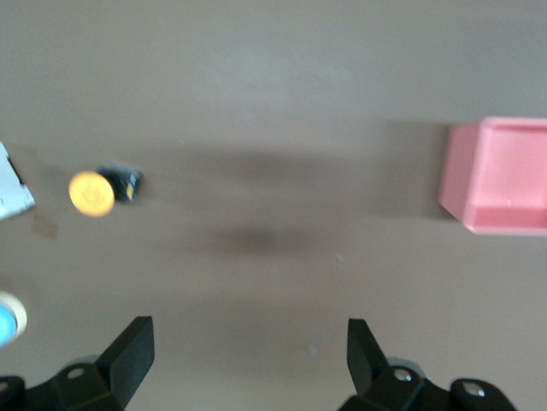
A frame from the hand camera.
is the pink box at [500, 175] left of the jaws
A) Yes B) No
B
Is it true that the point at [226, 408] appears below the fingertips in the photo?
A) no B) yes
B
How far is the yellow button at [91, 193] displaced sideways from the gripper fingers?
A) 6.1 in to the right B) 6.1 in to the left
B
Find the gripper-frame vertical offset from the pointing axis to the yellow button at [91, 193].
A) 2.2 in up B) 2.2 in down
A
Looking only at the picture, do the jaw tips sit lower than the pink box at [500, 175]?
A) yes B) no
A
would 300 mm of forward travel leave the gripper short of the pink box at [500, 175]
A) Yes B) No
B
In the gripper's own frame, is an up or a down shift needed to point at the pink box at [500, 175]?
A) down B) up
B
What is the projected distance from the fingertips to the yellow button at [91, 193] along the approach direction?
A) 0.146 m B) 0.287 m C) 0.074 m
A
